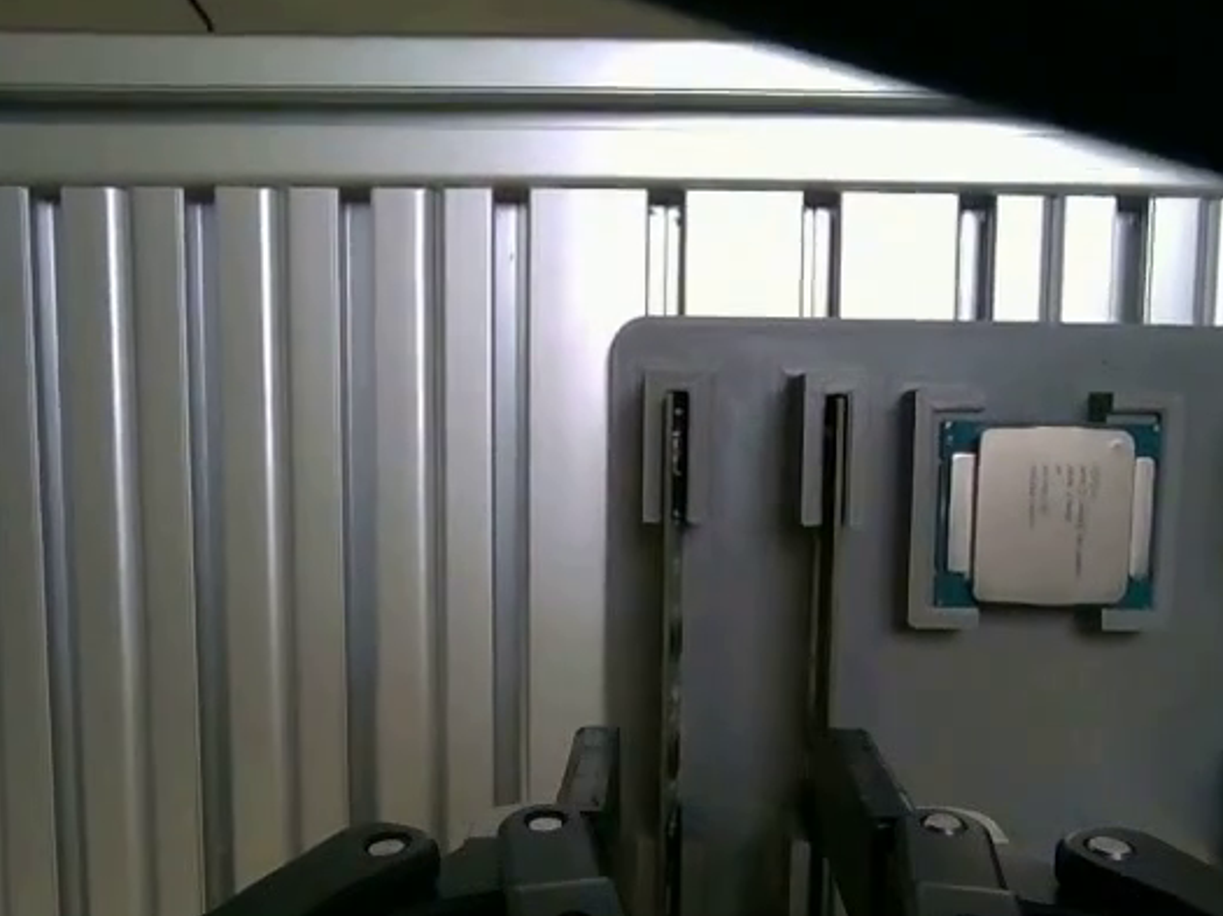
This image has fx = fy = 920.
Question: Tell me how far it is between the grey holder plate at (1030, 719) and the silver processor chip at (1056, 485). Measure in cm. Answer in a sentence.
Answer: The estimated distance from the silver processor chip at (1056, 485) to the grey holder plate at (1030, 719) is 6.2cm.

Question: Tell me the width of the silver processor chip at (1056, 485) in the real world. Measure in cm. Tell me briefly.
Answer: In reality, the silver processor chip at (1056, 485) is 3.7cm wide.

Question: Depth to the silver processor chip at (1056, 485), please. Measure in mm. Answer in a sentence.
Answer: The z-distance from the camera to the silver processor chip at (1056, 485) is 217mm.

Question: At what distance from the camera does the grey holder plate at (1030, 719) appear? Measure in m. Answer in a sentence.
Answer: From where the picture was taken, the grey holder plate at (1030, 719) is about 0.235m away.

